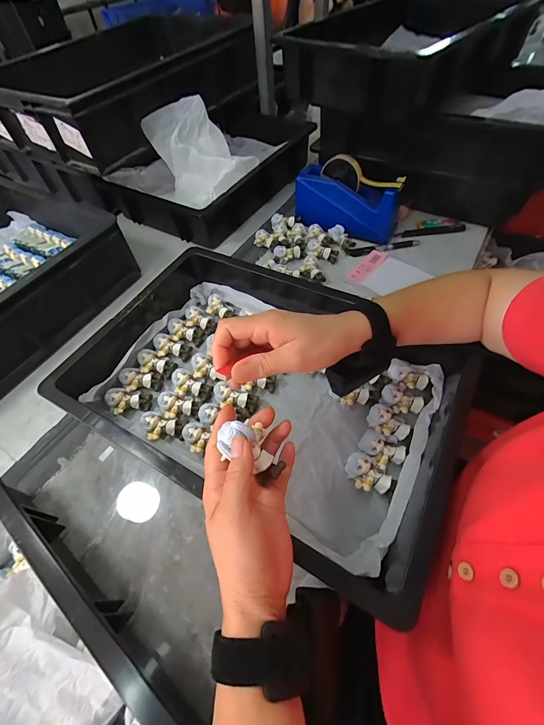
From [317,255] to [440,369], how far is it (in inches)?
11.96

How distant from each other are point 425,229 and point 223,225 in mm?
386

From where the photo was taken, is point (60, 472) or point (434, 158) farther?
point (434, 158)

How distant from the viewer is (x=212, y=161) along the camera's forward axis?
0.60 meters

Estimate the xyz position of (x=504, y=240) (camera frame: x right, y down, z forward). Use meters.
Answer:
(0.427, -0.225, 0.576)

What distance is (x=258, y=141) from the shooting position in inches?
29.93

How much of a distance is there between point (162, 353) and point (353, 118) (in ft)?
1.57

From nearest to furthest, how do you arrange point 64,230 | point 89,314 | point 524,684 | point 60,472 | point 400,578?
1. point 524,684
2. point 400,578
3. point 60,472
4. point 89,314
5. point 64,230

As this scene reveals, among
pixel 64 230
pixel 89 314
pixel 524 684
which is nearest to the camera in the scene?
pixel 524 684

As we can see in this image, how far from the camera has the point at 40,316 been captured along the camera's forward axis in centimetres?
48.7

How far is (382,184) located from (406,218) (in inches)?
3.87

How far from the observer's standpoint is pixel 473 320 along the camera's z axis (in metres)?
0.33

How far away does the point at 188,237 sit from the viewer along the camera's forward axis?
648 millimetres

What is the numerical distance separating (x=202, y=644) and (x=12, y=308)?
0.49 meters

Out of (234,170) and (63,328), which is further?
(234,170)

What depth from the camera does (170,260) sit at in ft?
2.12

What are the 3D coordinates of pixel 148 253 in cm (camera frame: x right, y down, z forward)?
(-26.0, -22.9, 65.9)

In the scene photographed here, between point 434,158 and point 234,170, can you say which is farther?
point 234,170

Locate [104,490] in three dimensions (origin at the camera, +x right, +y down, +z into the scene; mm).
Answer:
(-210, 160, 392)

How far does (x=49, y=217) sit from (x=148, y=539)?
2.074 ft

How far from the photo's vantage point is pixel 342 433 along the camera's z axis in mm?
403

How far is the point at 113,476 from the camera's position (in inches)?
15.79

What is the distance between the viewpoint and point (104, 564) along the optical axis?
13.52 inches
